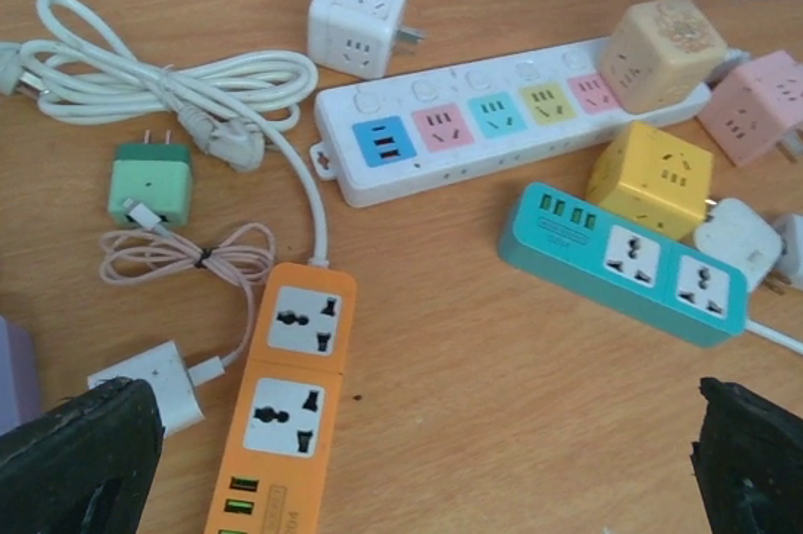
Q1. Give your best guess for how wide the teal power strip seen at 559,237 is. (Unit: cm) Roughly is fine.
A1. About 6cm.

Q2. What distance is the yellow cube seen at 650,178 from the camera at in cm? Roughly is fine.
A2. About 36cm.

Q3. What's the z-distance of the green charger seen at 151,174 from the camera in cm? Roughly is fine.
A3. About 33cm.

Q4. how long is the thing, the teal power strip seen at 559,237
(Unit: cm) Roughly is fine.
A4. About 16cm.

